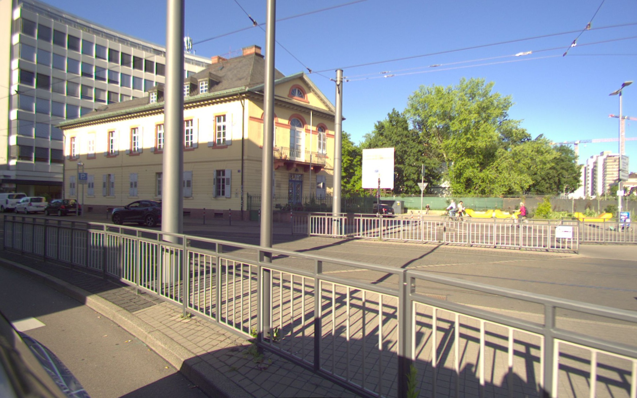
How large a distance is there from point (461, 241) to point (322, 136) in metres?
17.9

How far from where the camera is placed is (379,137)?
198 ft

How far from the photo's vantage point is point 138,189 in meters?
29.5

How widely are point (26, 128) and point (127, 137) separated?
2434 cm

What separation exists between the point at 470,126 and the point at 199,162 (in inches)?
1598

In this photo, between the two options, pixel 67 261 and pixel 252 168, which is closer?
pixel 67 261

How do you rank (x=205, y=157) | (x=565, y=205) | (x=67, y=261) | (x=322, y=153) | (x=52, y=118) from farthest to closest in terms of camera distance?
(x=52, y=118) → (x=565, y=205) → (x=322, y=153) → (x=205, y=157) → (x=67, y=261)

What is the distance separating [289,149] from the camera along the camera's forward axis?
2639 cm

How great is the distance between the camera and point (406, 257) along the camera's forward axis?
358 inches

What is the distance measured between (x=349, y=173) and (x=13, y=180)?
56662 millimetres

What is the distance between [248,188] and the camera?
23655 mm

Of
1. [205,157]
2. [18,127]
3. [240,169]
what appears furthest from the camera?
[18,127]

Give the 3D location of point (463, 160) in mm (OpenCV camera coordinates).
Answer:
(23763, -5780, 52338)

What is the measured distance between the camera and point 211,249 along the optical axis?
10.1m

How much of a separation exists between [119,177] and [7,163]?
977 inches

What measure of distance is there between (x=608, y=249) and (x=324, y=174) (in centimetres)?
2040

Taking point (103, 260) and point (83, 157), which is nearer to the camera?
point (103, 260)

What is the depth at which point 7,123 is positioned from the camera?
4311cm

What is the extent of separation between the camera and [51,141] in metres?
45.7

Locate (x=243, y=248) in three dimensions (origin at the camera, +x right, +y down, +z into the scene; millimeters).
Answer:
(-2182, 1518, 10217)

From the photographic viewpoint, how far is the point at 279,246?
10.9 metres

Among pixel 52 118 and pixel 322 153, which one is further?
pixel 52 118

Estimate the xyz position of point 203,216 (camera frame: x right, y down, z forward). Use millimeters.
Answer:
(-8469, 1409, 25544)
